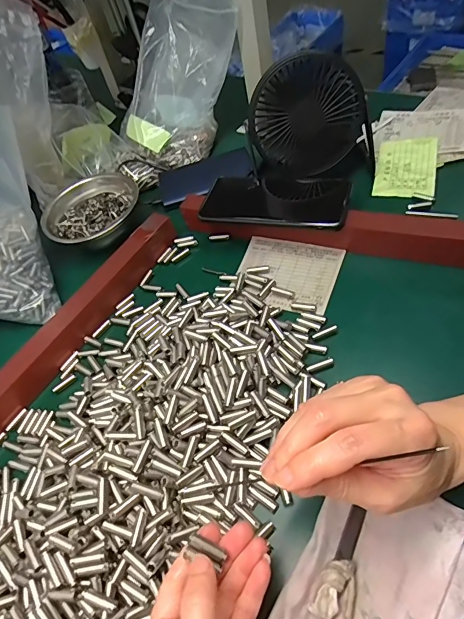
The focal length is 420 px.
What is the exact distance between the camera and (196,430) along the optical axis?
0.335m

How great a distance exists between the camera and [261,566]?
25.1cm

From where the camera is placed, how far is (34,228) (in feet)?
1.655

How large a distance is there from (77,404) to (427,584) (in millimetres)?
313

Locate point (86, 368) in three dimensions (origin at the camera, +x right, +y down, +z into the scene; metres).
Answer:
(-0.150, 0.061, 0.430)

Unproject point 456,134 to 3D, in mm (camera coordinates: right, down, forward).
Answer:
(270, -211, 500)

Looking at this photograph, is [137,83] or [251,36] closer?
[251,36]

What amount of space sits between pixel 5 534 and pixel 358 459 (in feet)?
0.994

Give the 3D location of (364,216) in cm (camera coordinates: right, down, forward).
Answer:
(13.3, -9.4, 41.8)

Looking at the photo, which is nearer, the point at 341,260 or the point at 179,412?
the point at 179,412

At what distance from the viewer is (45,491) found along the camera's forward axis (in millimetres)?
336

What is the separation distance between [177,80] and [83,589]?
1.971 ft

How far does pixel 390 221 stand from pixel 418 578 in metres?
0.295

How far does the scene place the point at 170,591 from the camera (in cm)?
24.4

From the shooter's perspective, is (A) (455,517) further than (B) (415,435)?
Yes

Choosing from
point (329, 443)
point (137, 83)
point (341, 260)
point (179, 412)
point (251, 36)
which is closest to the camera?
point (329, 443)

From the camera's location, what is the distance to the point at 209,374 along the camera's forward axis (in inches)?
14.10

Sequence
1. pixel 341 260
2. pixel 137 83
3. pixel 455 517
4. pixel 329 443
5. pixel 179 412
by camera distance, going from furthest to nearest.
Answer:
pixel 137 83 > pixel 341 260 > pixel 179 412 > pixel 455 517 > pixel 329 443

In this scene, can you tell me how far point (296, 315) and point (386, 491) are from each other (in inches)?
8.51

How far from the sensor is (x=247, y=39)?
514mm

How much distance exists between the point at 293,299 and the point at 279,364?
81 mm

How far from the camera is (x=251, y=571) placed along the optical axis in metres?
0.254

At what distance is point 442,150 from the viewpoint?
0.490 m
